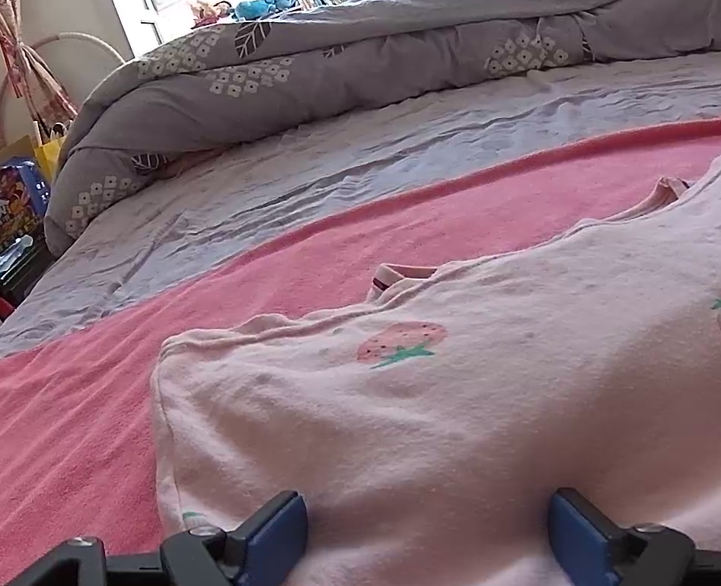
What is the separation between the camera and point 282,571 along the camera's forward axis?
0.394 feet

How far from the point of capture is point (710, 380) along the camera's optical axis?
0.148 m

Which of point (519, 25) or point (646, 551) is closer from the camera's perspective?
point (646, 551)

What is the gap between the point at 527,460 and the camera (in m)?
0.145

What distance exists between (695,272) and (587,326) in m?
0.053

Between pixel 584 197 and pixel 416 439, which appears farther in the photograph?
pixel 584 197

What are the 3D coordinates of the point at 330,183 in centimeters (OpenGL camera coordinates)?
(-3.2, 11.1, -57.0)

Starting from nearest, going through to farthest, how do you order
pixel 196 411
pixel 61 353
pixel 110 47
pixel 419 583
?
pixel 419 583
pixel 196 411
pixel 61 353
pixel 110 47

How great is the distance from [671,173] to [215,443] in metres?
0.343

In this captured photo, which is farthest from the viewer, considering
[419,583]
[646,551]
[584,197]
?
[584,197]

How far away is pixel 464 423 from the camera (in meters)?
0.159

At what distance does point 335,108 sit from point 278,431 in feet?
2.668

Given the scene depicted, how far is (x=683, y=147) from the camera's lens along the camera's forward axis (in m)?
0.397

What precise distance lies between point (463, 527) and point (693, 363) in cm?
8.8

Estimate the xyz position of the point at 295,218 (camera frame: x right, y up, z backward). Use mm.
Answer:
(-58, 67, -503)

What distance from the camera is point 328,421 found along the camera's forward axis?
0.173 meters

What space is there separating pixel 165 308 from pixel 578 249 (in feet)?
0.967

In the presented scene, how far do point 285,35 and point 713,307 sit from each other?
87.7cm

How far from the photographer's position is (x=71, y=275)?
0.655 meters

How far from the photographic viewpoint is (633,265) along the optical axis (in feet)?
0.669

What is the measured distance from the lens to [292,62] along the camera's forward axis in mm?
889

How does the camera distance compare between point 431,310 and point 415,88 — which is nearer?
point 431,310

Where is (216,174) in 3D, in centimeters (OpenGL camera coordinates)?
(-21.8, 18.1, -82.9)
